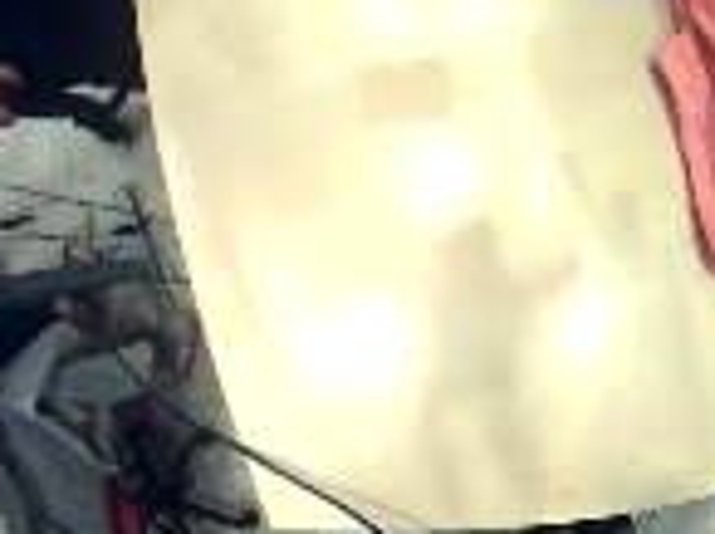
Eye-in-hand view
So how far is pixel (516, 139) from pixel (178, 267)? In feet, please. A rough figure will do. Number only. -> 4
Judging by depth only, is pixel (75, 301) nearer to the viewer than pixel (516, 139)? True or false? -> False.
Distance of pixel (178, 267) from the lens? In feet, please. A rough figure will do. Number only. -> 4
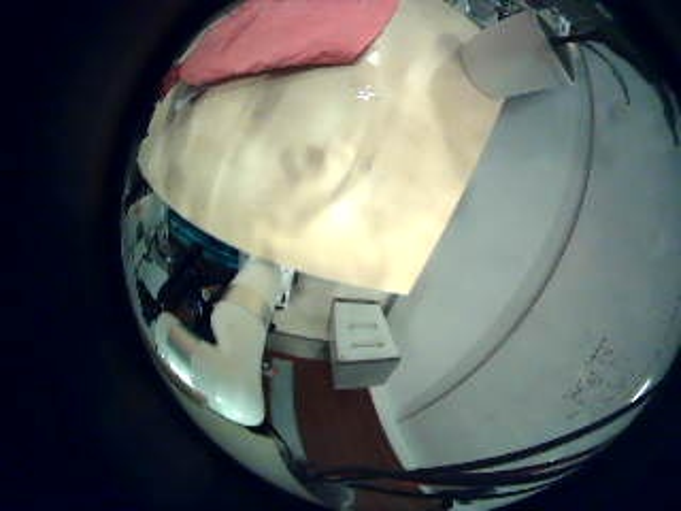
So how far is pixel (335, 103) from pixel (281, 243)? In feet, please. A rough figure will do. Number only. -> 1
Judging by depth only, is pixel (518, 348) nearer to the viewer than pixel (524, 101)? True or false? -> True.
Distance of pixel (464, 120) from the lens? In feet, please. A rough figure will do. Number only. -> 1
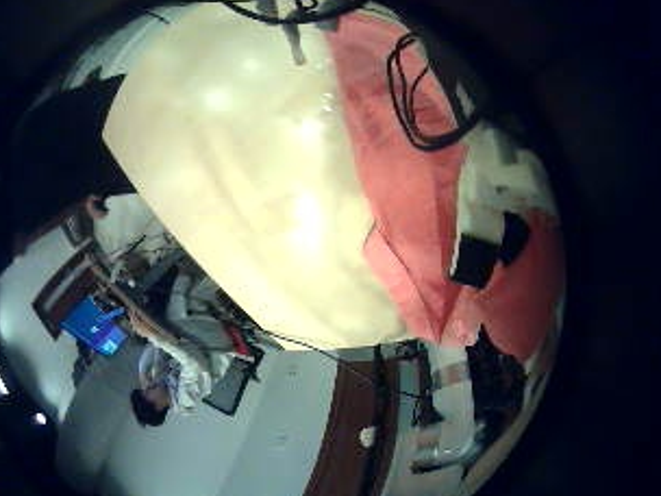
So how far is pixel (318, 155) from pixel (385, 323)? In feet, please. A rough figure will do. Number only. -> 1
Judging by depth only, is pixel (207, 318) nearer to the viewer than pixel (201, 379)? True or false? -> False.
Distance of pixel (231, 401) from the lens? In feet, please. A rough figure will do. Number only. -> 3
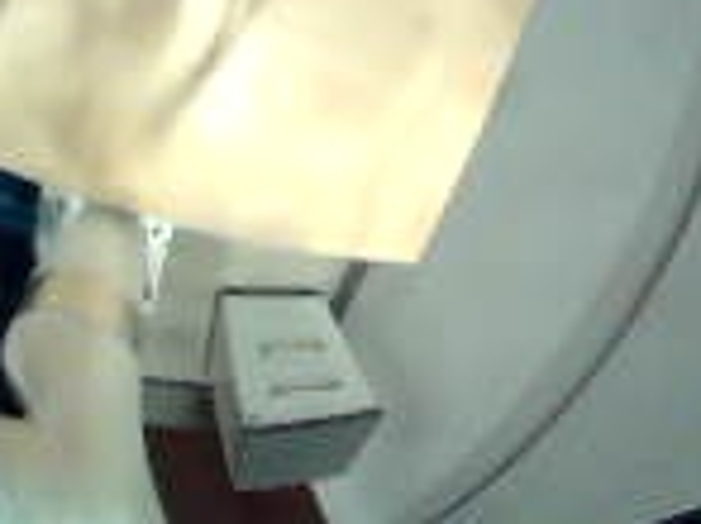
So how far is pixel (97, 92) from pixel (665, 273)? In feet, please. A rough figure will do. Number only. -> 3
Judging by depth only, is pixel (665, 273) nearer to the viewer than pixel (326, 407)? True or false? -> True.
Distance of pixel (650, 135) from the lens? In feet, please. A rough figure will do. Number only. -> 2
